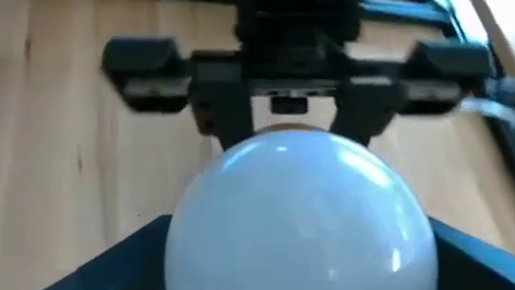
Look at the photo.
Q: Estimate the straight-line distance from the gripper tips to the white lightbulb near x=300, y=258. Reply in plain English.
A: approx 1.3 inches
